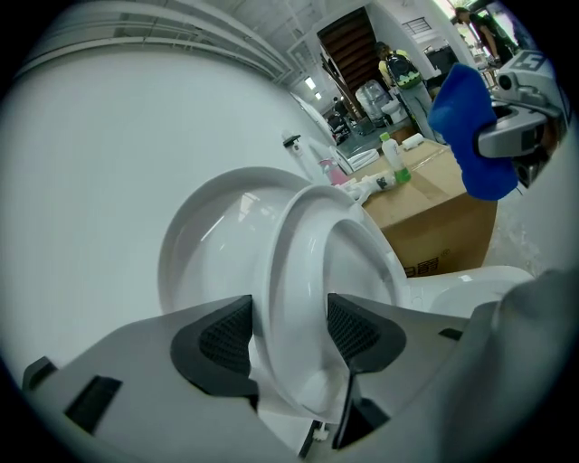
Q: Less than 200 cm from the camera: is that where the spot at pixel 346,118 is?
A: no
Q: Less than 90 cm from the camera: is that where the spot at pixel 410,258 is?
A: yes
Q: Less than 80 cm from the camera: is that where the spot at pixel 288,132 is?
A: no
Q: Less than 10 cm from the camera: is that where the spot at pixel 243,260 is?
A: no
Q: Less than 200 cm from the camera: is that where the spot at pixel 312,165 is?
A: yes
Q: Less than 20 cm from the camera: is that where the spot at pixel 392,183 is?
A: no
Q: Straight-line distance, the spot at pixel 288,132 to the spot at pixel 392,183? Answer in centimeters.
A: ~107.5 cm
